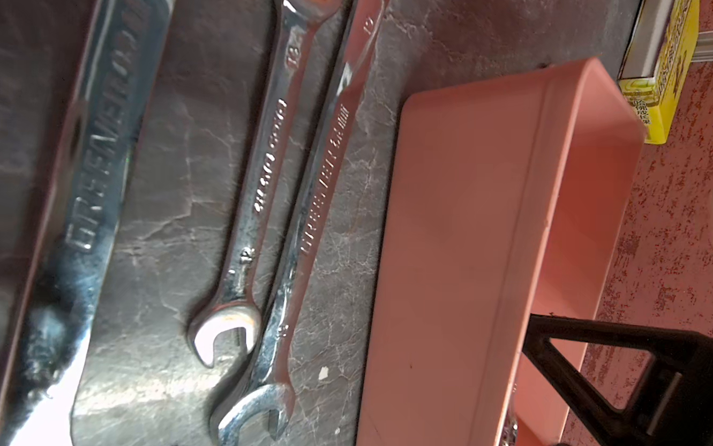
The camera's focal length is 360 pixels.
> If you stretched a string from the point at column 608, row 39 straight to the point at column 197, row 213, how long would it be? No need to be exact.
480 mm
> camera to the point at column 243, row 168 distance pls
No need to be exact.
137 mm
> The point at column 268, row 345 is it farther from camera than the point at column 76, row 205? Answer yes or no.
yes
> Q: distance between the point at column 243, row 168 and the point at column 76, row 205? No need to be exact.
52 mm
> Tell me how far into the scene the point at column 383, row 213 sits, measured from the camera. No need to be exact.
197 mm
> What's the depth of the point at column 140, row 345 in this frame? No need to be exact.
122 mm
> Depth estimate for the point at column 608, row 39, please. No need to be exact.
413 mm
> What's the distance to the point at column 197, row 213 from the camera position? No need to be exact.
128 mm
